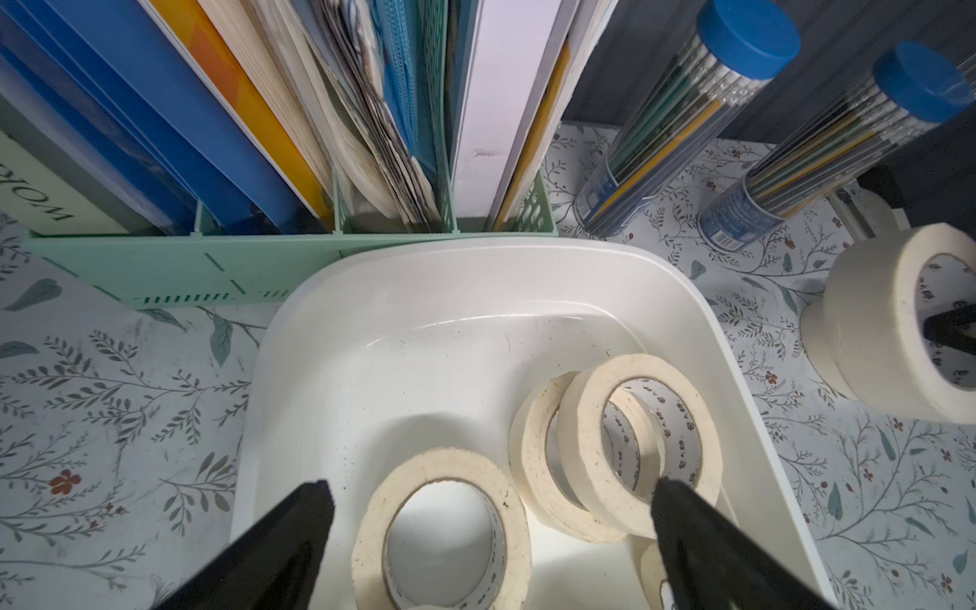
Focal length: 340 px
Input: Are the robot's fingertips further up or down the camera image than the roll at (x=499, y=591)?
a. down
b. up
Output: b
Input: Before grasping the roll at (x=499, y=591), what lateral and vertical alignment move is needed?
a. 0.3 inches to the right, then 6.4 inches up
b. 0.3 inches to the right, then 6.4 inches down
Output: b
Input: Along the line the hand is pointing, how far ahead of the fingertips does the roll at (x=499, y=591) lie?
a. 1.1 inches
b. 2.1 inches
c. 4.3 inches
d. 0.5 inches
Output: b
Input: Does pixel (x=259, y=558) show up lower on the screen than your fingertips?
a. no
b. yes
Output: b
